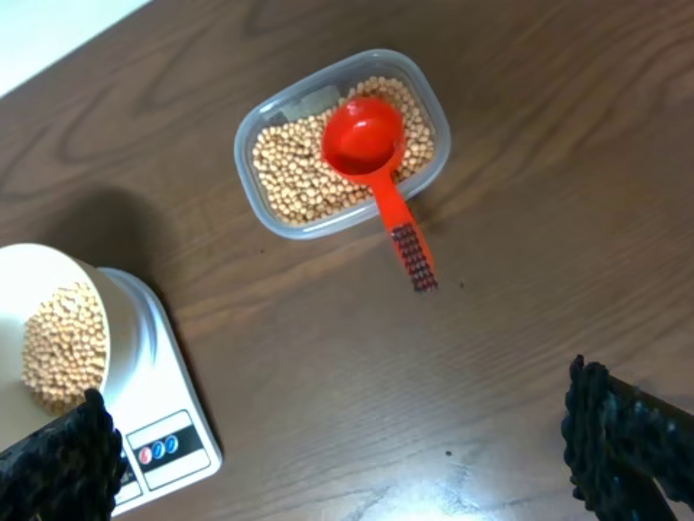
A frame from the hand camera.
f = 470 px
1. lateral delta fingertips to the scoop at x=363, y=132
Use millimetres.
right 28
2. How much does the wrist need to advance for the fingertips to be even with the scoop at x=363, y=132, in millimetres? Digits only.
305
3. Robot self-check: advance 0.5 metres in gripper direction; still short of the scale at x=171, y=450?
no
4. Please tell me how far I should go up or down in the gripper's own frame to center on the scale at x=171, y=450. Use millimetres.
down 255
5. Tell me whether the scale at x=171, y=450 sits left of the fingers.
yes
